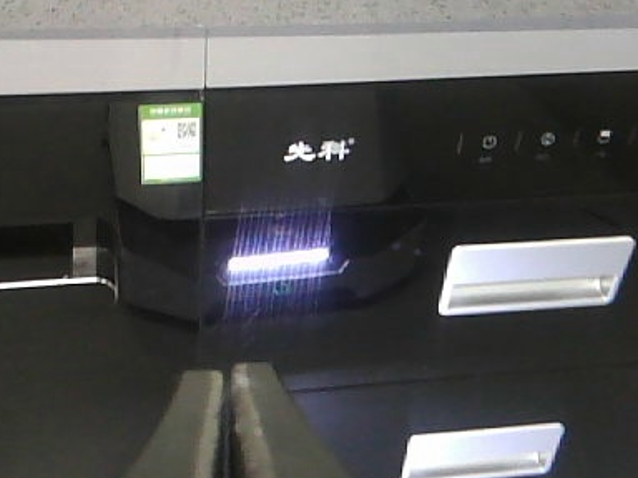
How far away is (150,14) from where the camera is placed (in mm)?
517

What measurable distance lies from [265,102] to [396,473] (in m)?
0.473

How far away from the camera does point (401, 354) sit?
0.779 m

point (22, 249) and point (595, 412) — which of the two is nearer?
point (22, 249)

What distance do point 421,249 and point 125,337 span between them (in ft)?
0.859

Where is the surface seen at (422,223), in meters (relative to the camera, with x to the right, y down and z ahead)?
(0.084, -0.013, 0.690)

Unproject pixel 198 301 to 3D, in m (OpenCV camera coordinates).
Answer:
(-0.101, 0.053, 0.686)

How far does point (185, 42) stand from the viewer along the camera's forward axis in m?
0.548

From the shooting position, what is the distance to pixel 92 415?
0.734 m

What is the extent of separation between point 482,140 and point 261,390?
0.571 m

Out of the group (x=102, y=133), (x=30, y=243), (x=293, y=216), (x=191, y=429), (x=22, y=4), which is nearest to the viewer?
(x=191, y=429)

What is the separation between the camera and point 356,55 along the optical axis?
58.5 cm

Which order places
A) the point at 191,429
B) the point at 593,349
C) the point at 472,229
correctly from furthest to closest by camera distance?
the point at 593,349 → the point at 472,229 → the point at 191,429

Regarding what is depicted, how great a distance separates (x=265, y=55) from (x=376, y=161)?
130 millimetres

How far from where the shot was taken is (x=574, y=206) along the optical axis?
71.6 centimetres

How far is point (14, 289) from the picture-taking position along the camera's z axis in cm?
59.9

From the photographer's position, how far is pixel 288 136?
0.612 metres

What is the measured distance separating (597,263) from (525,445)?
24.4 centimetres

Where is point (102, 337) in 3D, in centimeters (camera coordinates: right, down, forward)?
(-18.3, 8.4, 68.2)

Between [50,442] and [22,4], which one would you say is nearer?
[22,4]

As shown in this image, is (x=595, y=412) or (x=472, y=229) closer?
(x=472, y=229)

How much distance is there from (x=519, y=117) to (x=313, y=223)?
0.579 feet

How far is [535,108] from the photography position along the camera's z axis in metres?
0.648
